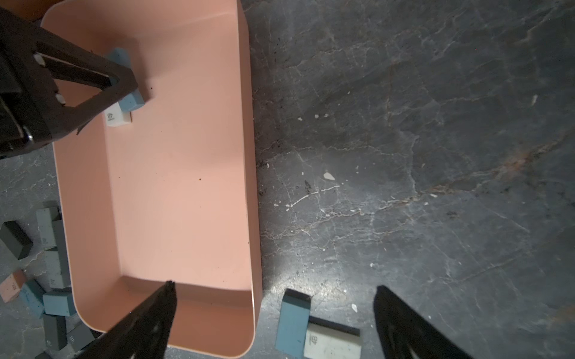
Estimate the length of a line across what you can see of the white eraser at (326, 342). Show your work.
Actual span ≈ 4.6 cm
Endpoints: (305, 340), (361, 346)
Span in the image = sqrt((361 - 305)^2 + (346 - 340)^2) = 56 px
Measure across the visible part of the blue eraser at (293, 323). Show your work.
Actual span ≈ 2.5 cm
Endpoints: (278, 321), (307, 326)
Span in the image = sqrt((307 - 278)^2 + (326 - 321)^2) = 29 px
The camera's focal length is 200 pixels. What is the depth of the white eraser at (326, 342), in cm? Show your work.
Distance = focal length * actual span / span in the image = 200 * 4.6 / 56 = 16.4 cm
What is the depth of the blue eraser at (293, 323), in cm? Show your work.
Distance = focal length * actual span / span in the image = 200 * 2.5 / 29 = 17.2 cm
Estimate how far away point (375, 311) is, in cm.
9.5
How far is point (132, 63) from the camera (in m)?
0.201
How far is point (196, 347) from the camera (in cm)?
16.9
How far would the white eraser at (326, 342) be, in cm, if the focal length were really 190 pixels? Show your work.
Distance = focal length * actual span / span in the image = 190 * 4.6 / 56 = 15.6 cm
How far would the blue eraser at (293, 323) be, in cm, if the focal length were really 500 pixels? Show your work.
Distance = focal length * actual span / span in the image = 500 * 2.5 / 29 = 43.1 cm
